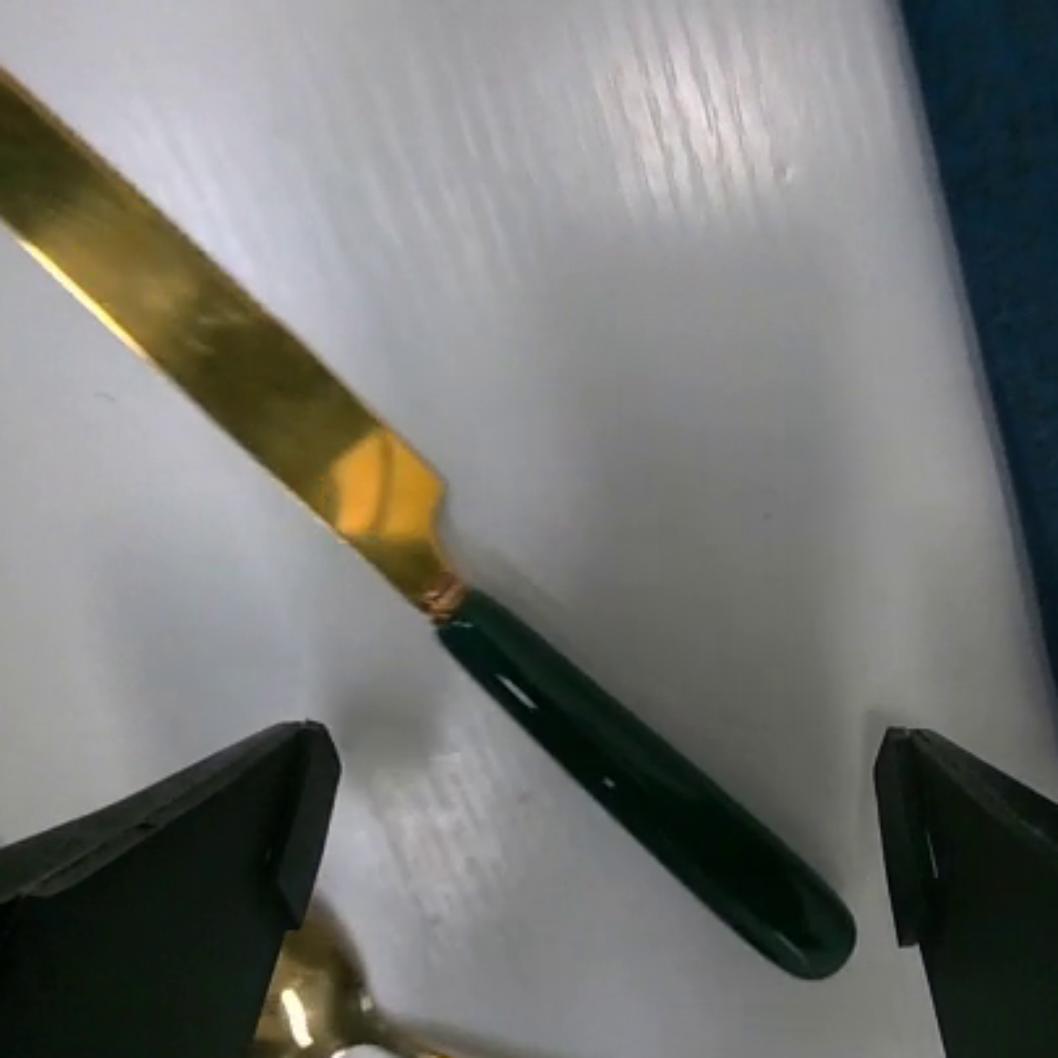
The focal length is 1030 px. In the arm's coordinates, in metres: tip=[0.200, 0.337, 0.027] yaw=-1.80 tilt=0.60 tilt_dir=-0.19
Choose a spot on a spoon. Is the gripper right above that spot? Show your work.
Spoon: pixel (322, 1012)
Going straight down, the gripper lands at: (601, 740)
Gap right in the image ≈ -0.048 m
Gap up in the image ≈ -0.053 m
Image right, in the arm's axes = (cos(yaw), sin(yaw)) = (cos(-1.80), sin(-1.80)) = (-0.227, -0.974)
Image up, in the arm's axes = (-sin(yaw), cos(yaw)) = (0.974, -0.227)
Move = gap right × image right + gap up × image up = -0.048 × (-0.227, -0.974) + (-0.053) × (0.974, -0.227) = (-0.041, 0.059) m
Target = tip + move = (0.200, 0.337) + (-0.041, 0.059) = (0.159, 0.396) m
Distance to move = √((-0.041)² + 0.059²) = 0.072 m
Lined up (within 0.02 m)? 0.072 ≥ 0.02, so no
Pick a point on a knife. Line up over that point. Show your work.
Knife: pixel (74, 210)
Going straight down, the gripper lands at: (601, 740)
Gap right in the image ≈ -0.070 m
Gap up in the image ≈ 0.074 m
Image right, in the arm's axes = (cos(yaw), sin(yaw)) = (cos(-1.80), sin(-1.80)) = (-0.227, -0.974)
Image up, in the arm's axes = (-sin(yaw), cos(yaw)) = (0.974, -0.227)
Move = gap right × image right + gap up × image up = -0.070 × (-0.227, -0.974) + 0.074 × (0.974, -0.227) = (0.088, 0.051) m
Target = tip + move = (0.200, 0.337) + (0.088, 0.051) = (0.288, 0.388) m
Distance to move = √(0.088² + 0.051²) = 0.102 m
Lined up to begin with (within 0.02 m)? 0.102 ≥ 0.02, so no
